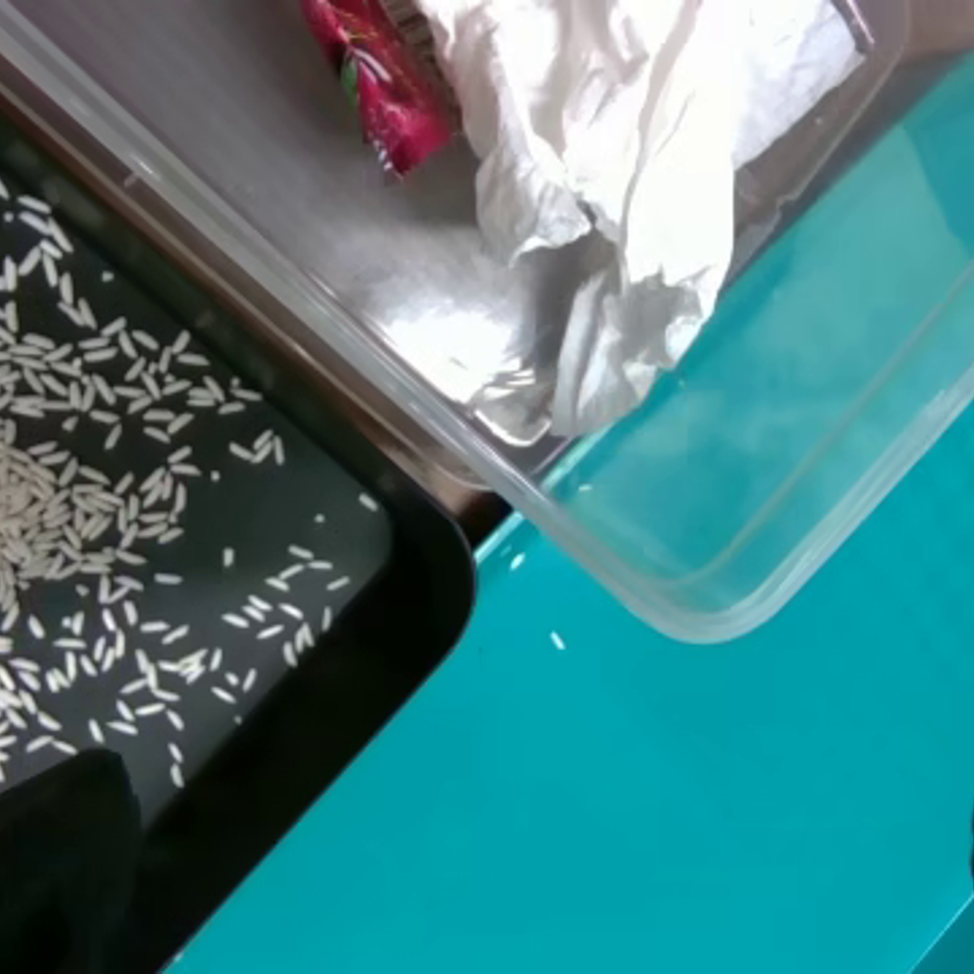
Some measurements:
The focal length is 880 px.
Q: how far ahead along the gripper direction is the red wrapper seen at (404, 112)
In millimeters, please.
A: 103 millimeters or so.
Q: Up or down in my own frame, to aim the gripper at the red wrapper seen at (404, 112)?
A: It's up in the gripper's frame.
